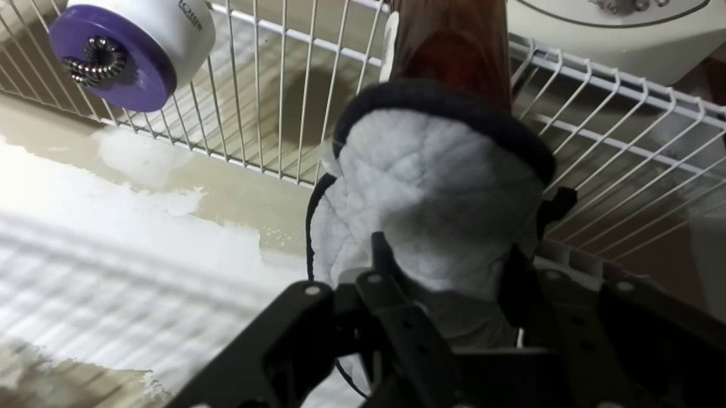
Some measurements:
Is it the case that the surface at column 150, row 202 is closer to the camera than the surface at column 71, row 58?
no
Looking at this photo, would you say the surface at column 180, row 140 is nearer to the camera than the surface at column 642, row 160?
no
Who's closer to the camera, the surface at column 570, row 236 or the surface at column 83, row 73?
surface at column 83, row 73
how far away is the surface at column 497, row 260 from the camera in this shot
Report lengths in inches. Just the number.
5.6
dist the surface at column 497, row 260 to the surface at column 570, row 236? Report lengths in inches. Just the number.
18.0
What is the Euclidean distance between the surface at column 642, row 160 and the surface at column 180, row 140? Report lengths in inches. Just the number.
22.1
